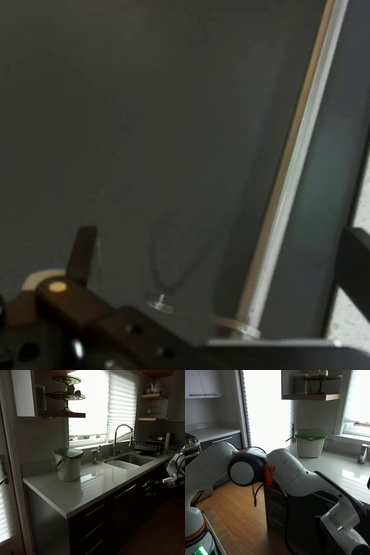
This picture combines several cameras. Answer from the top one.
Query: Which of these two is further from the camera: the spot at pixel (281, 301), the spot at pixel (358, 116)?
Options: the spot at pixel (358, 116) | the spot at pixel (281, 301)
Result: the spot at pixel (358, 116)
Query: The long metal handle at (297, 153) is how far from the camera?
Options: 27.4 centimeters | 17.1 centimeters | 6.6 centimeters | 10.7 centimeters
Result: 27.4 centimeters
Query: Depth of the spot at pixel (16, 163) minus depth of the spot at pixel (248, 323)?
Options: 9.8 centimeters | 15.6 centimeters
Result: 9.8 centimeters
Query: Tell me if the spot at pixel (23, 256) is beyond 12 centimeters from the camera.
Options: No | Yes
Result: Yes
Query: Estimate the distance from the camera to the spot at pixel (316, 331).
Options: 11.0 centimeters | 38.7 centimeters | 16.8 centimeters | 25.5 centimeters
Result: 25.5 centimeters
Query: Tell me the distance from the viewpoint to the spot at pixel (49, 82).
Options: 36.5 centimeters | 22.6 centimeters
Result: 36.5 centimeters
